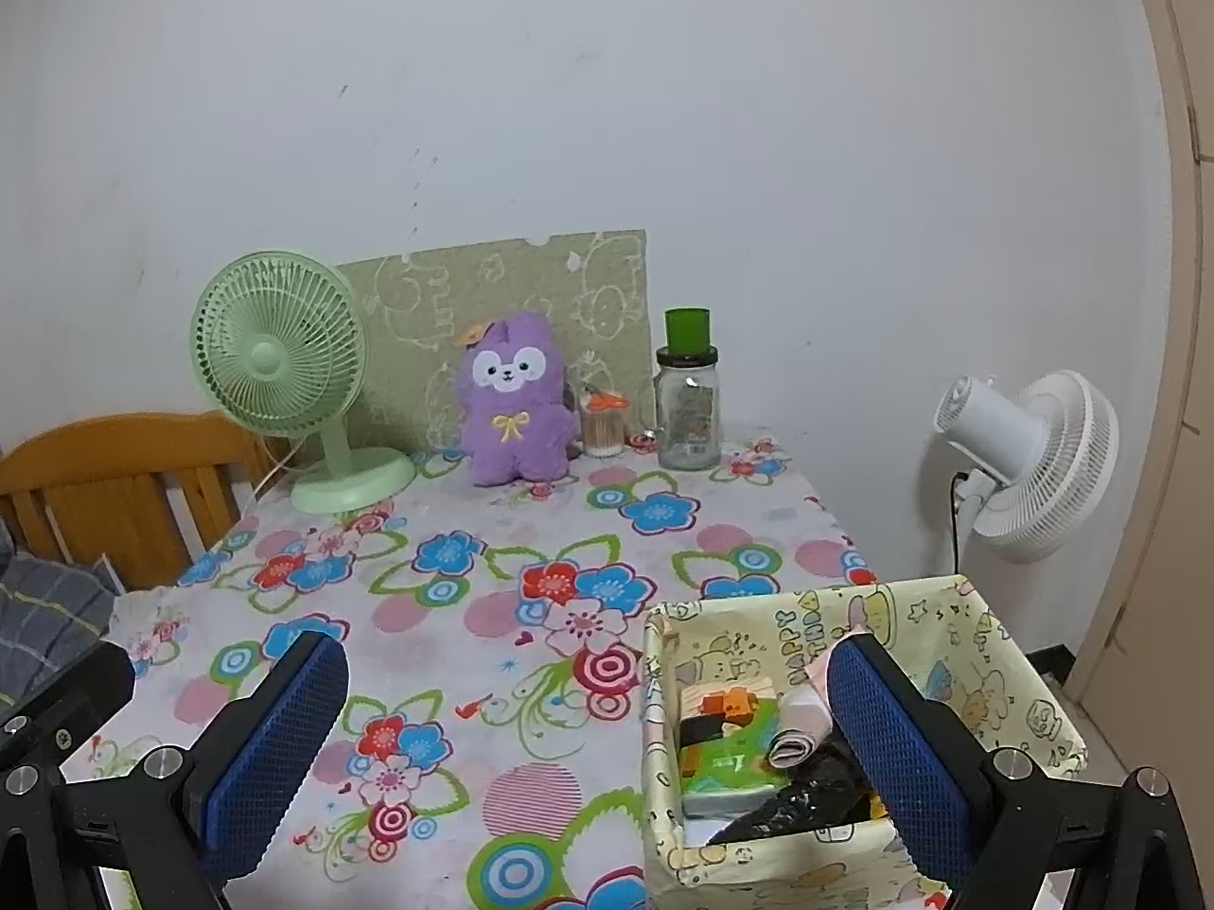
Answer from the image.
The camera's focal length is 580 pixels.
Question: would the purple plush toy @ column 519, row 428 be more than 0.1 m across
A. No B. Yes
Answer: B

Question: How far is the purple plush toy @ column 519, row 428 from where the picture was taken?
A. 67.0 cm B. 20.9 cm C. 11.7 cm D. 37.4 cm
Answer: A

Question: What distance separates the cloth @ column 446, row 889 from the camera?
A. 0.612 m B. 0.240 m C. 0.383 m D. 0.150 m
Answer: B

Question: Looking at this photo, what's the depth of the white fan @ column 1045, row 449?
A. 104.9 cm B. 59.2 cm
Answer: B

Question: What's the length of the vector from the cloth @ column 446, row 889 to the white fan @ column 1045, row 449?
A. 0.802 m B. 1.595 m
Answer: A

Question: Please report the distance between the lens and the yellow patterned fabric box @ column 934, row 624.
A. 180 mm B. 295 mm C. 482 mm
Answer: B

